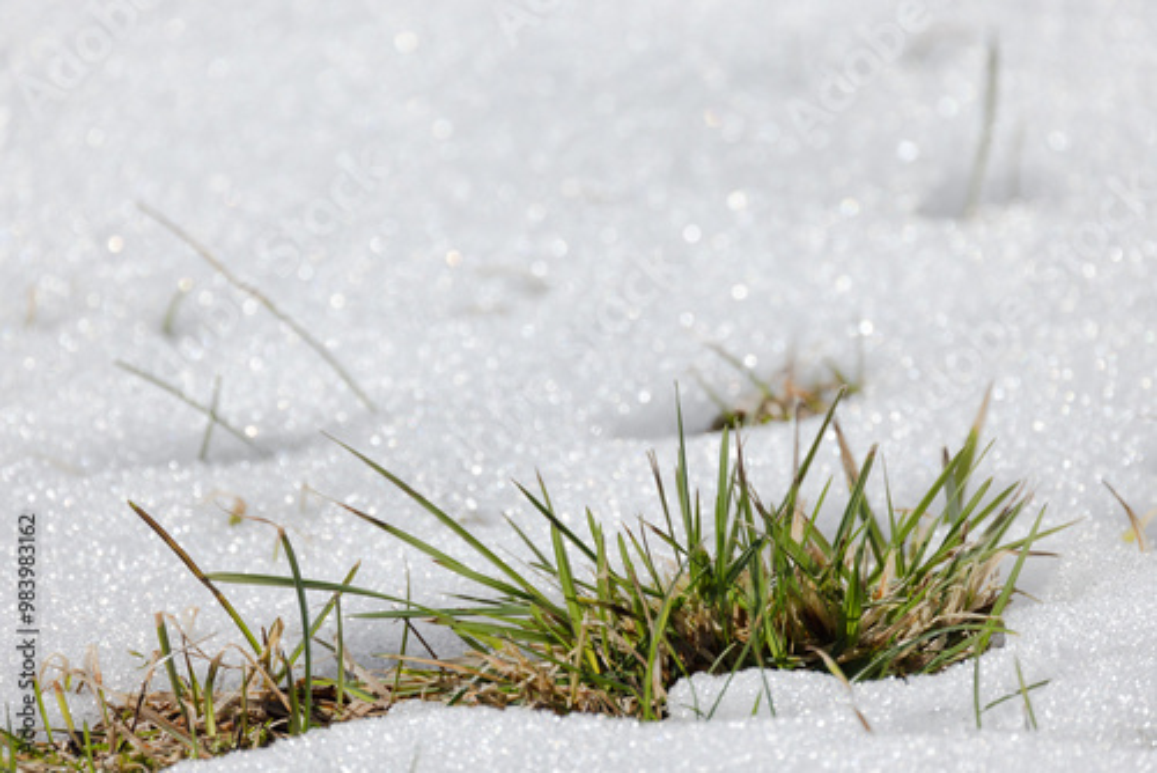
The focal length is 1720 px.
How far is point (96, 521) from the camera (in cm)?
63.2
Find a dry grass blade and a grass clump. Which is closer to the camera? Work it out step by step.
Dry grass blade: pixel (262, 302), depth ≈ 69.0 cm
Grass clump: pixel (723, 586), depth ≈ 53.6 cm
Compare the depths: 53.6 < 69.0
Closer: grass clump
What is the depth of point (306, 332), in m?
0.742
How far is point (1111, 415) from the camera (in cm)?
64.8
